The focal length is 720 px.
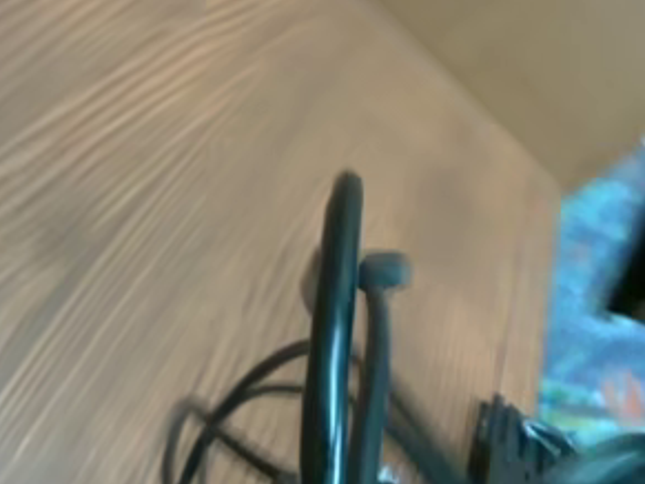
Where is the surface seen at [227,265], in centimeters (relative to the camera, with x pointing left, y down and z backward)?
(6.2, 1.5, -47.5)

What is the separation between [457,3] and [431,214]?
27.6 centimetres

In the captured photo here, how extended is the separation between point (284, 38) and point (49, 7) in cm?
22.1

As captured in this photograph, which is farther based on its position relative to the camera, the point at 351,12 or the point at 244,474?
the point at 351,12

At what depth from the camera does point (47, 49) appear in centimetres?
47.9

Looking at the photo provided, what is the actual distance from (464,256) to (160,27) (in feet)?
1.05

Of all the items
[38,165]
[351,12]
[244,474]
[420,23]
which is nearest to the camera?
[244,474]

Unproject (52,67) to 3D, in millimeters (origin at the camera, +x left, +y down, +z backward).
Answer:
(174, -112, -474)

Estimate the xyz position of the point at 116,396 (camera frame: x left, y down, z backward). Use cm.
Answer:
(10.8, 8.1, -38.0)

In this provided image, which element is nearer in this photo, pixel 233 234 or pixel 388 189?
pixel 233 234

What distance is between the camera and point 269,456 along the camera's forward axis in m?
0.42

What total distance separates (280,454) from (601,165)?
0.59 m

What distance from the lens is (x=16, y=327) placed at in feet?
1.21

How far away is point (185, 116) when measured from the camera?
52.5cm

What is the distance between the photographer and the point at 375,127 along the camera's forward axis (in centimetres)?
67.3

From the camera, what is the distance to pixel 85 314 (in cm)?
39.4

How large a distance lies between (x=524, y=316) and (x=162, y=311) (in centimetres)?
36.6

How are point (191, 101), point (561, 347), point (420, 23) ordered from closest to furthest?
point (191, 101) → point (420, 23) → point (561, 347)

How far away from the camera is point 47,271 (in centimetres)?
39.5

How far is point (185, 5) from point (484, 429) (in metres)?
0.41

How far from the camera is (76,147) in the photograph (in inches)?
17.78

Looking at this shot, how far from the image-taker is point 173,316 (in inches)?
16.84
